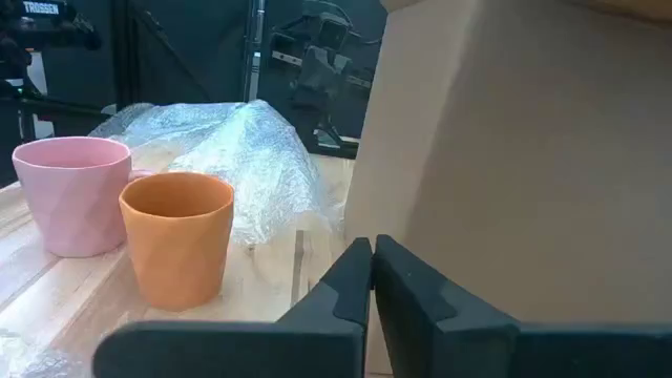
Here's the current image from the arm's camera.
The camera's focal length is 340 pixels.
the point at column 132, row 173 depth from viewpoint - 48.7 cm
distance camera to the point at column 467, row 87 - 16.5 cm
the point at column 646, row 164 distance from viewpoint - 17.7 cm
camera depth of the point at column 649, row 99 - 16.4 cm
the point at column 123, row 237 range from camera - 35.6 cm
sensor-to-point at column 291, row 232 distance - 43.1 cm
